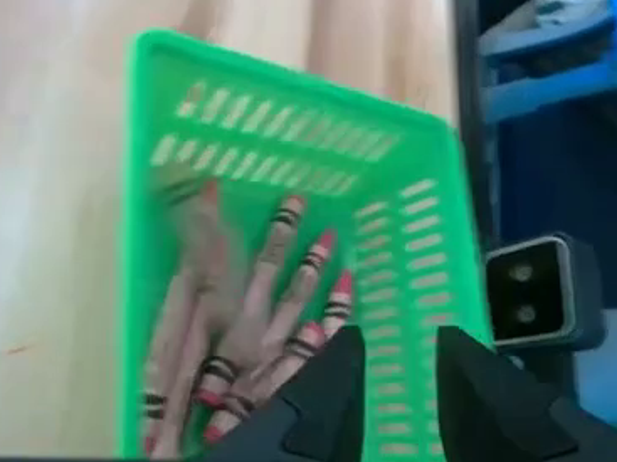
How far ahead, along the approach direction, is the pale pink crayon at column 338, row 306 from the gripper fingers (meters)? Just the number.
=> 0.089
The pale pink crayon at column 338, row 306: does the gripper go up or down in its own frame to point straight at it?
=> down
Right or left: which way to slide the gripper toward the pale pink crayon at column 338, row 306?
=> left
